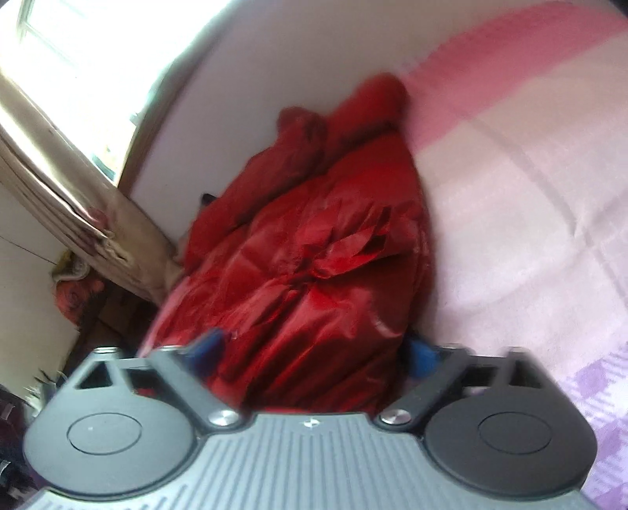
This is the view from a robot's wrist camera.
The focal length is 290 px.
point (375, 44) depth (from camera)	17 inches
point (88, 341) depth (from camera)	40 inches
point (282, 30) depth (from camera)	17 inches
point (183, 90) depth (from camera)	23 inches
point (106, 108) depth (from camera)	30 inches
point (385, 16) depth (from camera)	15 inches
